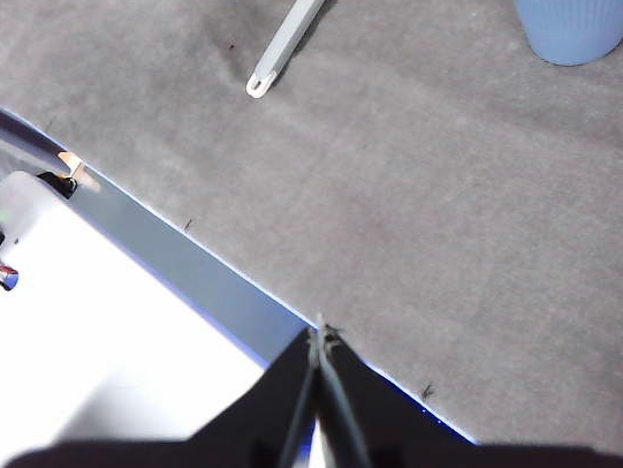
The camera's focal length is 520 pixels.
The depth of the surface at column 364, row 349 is 31.5 centimetres.
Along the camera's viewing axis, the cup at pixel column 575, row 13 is 25.9 centimetres out.
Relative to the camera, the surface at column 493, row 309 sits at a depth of 28.9 centimetres.
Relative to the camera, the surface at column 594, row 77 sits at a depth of 30.4 centimetres.
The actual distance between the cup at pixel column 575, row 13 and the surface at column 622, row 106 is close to 6.7 centimetres.
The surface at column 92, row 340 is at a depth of 44.3 centimetres.
